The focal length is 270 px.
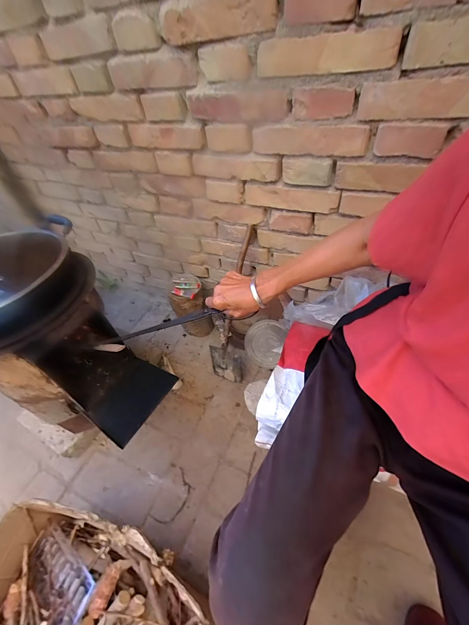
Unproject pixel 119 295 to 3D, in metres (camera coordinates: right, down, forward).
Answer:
(-0.543, -0.079, 1.264)

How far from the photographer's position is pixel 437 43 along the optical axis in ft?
1.23

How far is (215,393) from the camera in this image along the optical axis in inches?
35.46

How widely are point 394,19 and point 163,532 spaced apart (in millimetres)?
1087

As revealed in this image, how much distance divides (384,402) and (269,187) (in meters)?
0.53

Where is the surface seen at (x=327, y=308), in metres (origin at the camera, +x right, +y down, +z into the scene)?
(0.227, -0.010, 0.654)

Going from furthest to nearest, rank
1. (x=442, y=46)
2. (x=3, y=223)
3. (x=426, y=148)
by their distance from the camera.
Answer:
(x=3, y=223), (x=426, y=148), (x=442, y=46)

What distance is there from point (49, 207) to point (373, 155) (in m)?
1.15

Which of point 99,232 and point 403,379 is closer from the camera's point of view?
point 403,379

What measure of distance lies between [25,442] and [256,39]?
3.930ft

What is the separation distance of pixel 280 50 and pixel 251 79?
0.07 meters

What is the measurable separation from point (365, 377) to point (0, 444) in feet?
3.64

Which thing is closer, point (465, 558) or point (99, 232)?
point (465, 558)

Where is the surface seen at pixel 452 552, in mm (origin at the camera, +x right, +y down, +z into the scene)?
(249, 275, 307)

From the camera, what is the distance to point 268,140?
1.896 ft

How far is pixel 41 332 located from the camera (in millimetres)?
560

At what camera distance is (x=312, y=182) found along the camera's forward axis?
0.59m

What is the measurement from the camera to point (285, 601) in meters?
0.25

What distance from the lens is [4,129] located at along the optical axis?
875 mm

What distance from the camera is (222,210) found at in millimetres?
758

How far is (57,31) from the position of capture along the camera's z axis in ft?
1.95

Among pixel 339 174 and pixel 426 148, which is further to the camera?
pixel 339 174

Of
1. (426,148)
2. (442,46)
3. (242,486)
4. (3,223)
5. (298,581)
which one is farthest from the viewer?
(3,223)
